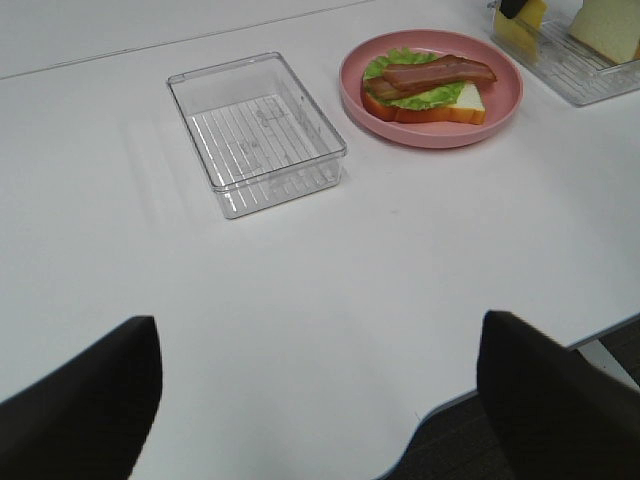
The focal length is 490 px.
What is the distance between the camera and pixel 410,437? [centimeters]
The camera is 34.2 centimeters from pixel 410,437.
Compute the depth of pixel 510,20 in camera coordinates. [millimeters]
Depth: 635 millimeters.
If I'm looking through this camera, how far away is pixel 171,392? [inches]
It's 14.3 inches away.
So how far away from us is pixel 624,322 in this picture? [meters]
About 0.402 meters from the camera.
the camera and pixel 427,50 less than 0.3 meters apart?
No.
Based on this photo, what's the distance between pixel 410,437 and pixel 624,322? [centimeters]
That's roughly 20.5 centimeters.
